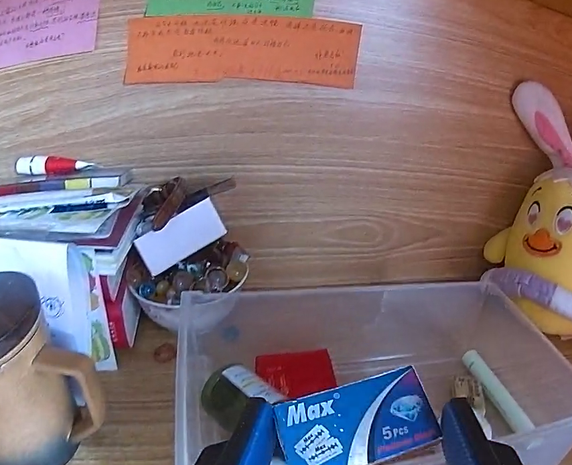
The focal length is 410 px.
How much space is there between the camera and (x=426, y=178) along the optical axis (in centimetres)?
41.9

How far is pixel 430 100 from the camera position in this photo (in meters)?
0.383

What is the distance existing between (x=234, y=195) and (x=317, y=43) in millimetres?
163

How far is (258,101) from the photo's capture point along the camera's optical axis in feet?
1.201

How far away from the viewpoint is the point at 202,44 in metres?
0.337

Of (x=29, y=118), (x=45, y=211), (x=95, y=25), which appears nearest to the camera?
(x=45, y=211)

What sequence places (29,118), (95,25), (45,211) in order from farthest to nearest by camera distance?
1. (29,118)
2. (95,25)
3. (45,211)

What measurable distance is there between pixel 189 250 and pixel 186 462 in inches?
7.64

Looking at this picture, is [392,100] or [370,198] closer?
[392,100]

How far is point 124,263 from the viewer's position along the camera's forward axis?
1.115 feet

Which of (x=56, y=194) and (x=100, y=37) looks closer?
(x=56, y=194)

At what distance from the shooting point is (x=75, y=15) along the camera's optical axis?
302 millimetres

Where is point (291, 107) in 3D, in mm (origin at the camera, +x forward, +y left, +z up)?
(373, -2, 117)

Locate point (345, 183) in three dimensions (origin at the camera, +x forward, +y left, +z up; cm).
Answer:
(41.0, -5.8, 5.0)

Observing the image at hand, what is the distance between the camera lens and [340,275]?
17.66 inches

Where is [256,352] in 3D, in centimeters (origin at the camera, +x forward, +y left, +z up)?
(30.9, 2.4, -9.1)

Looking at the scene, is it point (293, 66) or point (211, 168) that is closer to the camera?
point (293, 66)

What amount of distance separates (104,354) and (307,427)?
26.0 cm

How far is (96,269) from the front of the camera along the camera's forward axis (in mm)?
290

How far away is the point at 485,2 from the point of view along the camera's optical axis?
339 mm

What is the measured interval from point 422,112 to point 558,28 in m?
0.201

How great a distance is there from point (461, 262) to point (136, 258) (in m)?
0.364

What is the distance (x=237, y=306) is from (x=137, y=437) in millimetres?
121
